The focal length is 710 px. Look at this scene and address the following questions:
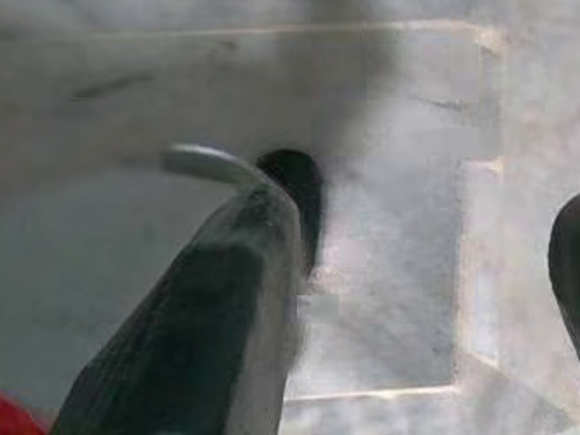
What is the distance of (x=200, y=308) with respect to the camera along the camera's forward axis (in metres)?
0.068

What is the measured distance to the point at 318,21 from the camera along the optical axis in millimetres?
605

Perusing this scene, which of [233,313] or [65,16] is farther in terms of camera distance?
[65,16]

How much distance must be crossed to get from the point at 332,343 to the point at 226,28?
29.0 cm

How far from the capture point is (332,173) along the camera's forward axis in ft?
2.036

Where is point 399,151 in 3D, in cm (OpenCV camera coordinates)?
(9.6, -5.8, 61.7)

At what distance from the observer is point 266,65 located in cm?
61.1

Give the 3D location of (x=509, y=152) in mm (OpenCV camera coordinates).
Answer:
(195, -57, 614)

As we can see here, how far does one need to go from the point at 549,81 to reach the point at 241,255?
0.593 m

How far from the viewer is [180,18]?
0.611 meters

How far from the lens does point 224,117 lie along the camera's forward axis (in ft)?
2.028

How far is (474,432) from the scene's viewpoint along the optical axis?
2.123ft

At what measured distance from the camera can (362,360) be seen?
639mm

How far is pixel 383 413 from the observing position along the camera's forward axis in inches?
25.49

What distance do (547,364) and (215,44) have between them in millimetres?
413

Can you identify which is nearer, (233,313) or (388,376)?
(233,313)

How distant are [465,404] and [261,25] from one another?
1.262 ft

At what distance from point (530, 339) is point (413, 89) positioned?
9.87 inches

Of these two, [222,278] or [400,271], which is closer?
[222,278]

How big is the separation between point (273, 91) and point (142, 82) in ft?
0.367

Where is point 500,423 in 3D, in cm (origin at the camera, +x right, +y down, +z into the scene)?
(19.3, 18.9, 64.5)
